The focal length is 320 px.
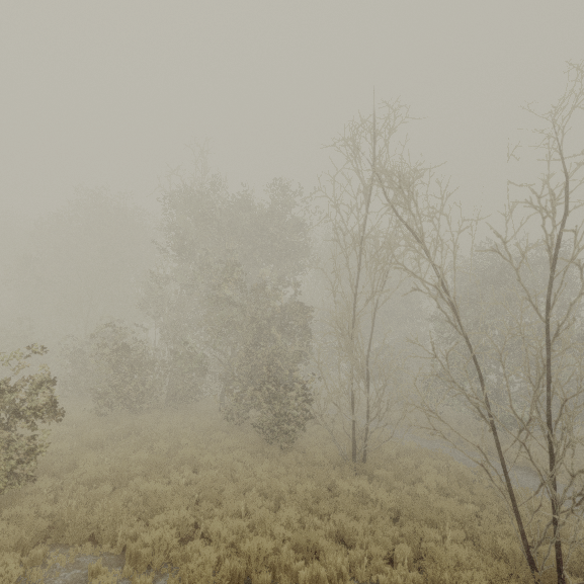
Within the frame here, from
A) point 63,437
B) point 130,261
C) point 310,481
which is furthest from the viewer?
point 130,261

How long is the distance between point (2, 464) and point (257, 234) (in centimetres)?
1374

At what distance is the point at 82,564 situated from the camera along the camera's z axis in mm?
6129

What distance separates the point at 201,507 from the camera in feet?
26.5

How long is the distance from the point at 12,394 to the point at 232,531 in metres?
5.63

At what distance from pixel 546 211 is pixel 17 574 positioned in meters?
11.5

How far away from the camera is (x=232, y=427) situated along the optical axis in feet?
53.1

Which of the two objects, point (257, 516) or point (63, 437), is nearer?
point (257, 516)

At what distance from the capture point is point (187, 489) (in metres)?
8.91

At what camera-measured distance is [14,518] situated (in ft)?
22.4

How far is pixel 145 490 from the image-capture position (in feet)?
28.9

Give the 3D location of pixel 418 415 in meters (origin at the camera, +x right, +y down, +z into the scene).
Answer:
(9.29, 9.07, 24.24)

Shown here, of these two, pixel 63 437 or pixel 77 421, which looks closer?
pixel 63 437

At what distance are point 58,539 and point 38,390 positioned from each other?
3156 millimetres

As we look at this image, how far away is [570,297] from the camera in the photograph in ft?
64.7

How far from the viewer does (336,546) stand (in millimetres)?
7459

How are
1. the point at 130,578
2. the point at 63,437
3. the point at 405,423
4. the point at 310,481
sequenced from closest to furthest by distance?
1. the point at 130,578
2. the point at 310,481
3. the point at 63,437
4. the point at 405,423

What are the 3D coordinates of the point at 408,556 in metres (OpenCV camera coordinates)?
(2.50, 5.70, 7.19)

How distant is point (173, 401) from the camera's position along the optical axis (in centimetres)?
1859

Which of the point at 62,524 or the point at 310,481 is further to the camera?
the point at 310,481

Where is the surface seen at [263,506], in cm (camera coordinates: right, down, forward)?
(-76, 570, 876)

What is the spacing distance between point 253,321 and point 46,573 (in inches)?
421

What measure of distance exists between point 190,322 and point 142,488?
1280 cm
